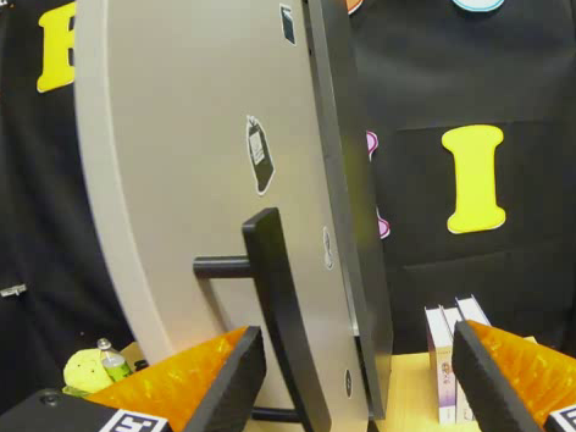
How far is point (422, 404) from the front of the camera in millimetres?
673

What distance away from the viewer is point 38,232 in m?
1.10

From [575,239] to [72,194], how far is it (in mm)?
1371

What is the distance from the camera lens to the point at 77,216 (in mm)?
1056

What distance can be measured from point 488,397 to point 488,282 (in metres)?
0.94

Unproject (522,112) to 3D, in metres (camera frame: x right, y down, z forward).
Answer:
(0.544, -0.266, 0.786)

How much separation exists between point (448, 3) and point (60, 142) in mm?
1131

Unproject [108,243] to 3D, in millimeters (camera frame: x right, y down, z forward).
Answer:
(-59, 12, 122)

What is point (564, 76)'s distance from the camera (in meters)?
0.73

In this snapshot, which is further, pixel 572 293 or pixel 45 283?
pixel 45 283

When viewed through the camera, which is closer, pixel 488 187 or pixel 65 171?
pixel 488 187

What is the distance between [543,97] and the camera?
0.76 meters

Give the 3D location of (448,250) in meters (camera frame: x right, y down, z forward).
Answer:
(0.383, 0.106, 0.914)

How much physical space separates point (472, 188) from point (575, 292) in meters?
0.47

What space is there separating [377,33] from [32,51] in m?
1.06

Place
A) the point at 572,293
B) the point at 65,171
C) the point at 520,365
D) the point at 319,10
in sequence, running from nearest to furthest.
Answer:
the point at 520,365
the point at 319,10
the point at 572,293
the point at 65,171

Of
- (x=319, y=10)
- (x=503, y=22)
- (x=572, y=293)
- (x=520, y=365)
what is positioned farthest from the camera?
(x=572, y=293)

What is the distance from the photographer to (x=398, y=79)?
83.7cm

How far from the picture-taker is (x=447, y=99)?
0.82 m

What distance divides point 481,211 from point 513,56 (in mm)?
440

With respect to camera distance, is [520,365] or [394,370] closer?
[520,365]

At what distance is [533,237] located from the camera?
85.4 cm

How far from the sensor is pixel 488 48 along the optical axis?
76.7 centimetres
